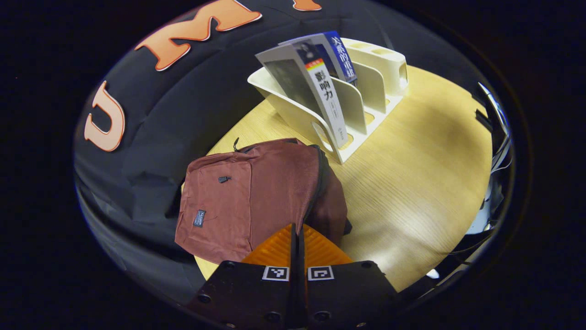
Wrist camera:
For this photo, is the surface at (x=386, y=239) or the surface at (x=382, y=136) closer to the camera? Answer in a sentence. Pretty sure it's the surface at (x=386, y=239).
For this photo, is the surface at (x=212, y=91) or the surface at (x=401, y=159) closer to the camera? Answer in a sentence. Pretty sure it's the surface at (x=401, y=159).
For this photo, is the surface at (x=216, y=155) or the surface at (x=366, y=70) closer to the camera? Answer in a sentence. Pretty sure it's the surface at (x=366, y=70).
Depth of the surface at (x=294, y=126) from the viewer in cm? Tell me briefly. About 35.0 centimeters from the camera.
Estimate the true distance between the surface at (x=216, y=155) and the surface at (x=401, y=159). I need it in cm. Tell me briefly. About 40.3 centimeters apart.
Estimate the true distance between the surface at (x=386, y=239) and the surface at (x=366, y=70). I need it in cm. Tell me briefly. ~35.2 centimeters
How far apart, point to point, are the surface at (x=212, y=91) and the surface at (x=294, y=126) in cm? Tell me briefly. Somewhere around 33.1 centimeters.
